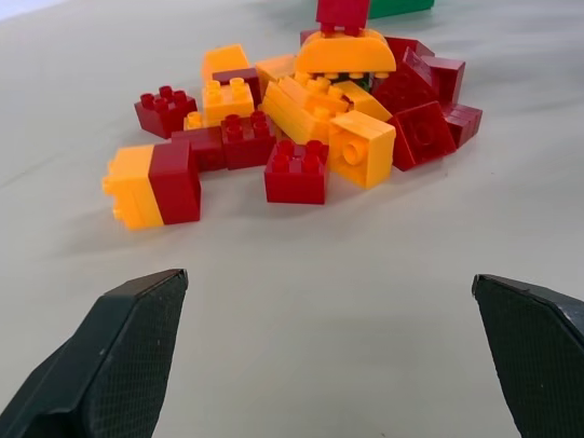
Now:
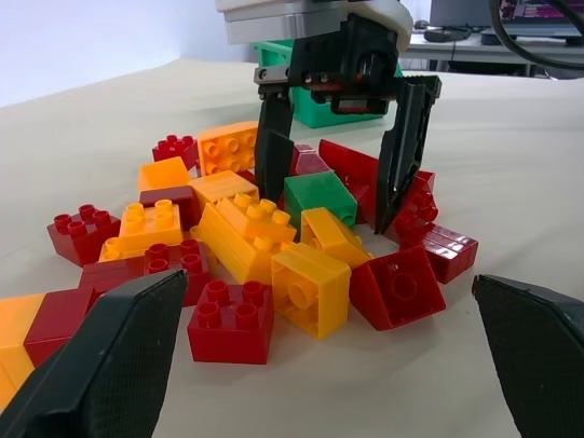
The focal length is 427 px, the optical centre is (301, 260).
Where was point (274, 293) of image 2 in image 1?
[330, 153]
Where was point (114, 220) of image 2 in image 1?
[189, 99]
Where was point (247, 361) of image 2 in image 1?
[310, 202]
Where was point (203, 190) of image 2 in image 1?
[268, 70]
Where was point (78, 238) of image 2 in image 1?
[162, 113]
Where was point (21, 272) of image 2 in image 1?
[116, 143]
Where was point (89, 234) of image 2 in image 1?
[170, 110]
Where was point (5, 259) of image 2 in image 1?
[101, 134]
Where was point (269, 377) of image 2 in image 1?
[327, 213]
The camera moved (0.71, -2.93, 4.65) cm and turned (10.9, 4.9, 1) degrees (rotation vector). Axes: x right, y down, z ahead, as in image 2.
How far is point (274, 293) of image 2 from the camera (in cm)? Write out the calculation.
In image 1: (330, 153)
Lens distortion: small
With the camera's turn undone = (330, 153) rotated by (-10.9, -4.9, -1) degrees = (292, 236)
Disparity in y = 236 - 293 = -57 px
Pixels from centre = 236 - 260 = -24 px
Depth = (focal length · move down - pixels from centre · move ahead) / disparity = (427 · (-2.93) - (-24) · 4.65) / (-57) = (-1251.11 - (-111.6)) / (-57) = -1139.51 / (-57) = 20.0 cm
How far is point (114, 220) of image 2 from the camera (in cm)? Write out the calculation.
In image 1: (189, 99)
Lens distortion: small
With the camera's turn undone = (189, 99) rotated by (-10.9, -4.9, -1) degrees = (154, 186)
Disparity in x = 154 - 114 = 40 px
Pixels from centre = 154 - 301 = -147 px
Depth = (focal length · move right - pixels from centre · move ahead) / disparity = (427 · 0.71 - (-147) · 4.65) / 40 = (303.17 - (-683.55)) / 40 = 986.72 / 40 = 24.7 cm
